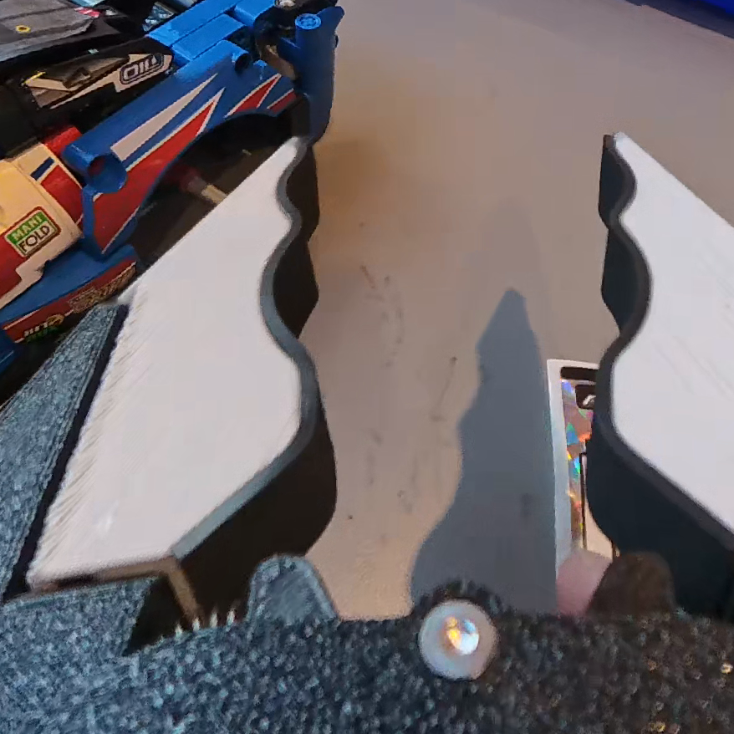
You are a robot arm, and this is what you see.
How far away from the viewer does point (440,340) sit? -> approx. 7.7 in
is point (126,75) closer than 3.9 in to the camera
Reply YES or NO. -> NO
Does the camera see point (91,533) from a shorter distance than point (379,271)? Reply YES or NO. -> YES
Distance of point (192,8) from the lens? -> approx. 7.2 in
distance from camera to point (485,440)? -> approx. 7.3 in
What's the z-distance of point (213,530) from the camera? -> approx. 2.8 in
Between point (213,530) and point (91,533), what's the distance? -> approx. 0.4 in
